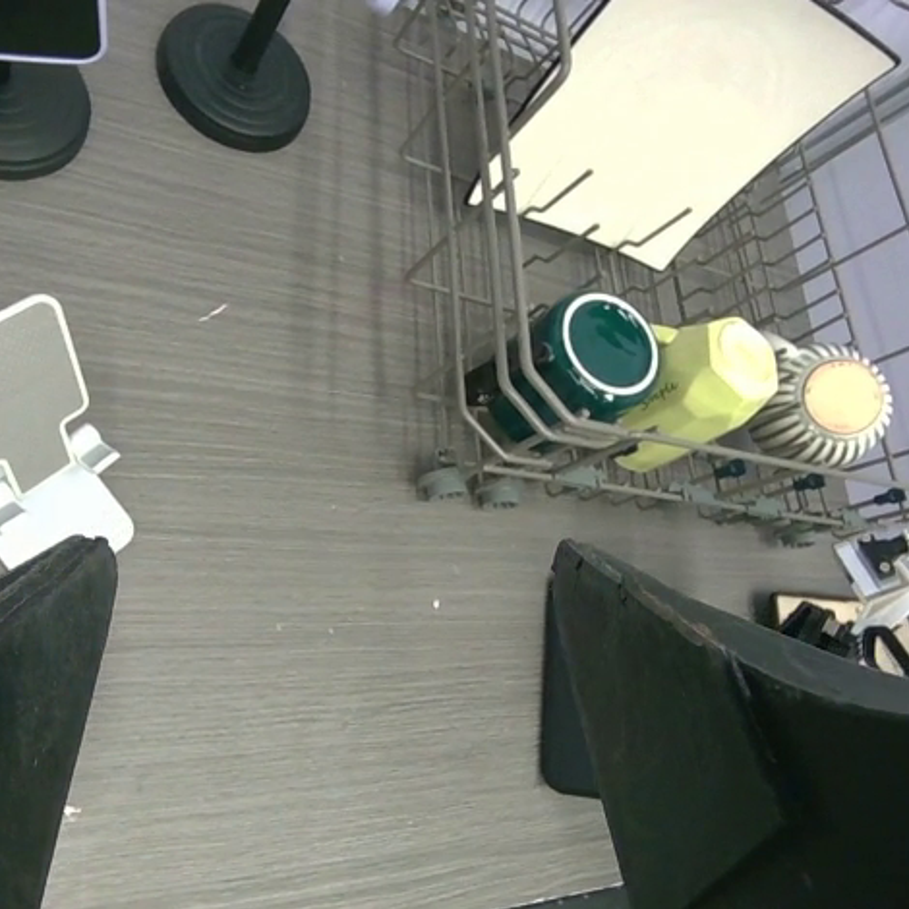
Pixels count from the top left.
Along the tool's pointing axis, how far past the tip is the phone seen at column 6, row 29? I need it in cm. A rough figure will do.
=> Something like 30 cm.
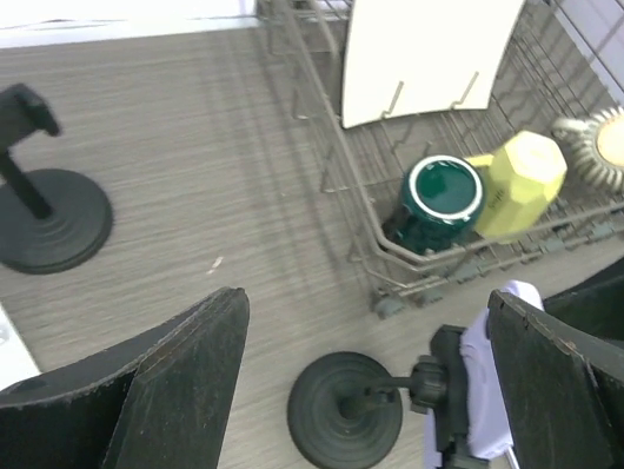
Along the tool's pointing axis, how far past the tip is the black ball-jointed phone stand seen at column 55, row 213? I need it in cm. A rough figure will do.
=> Something like 22 cm.
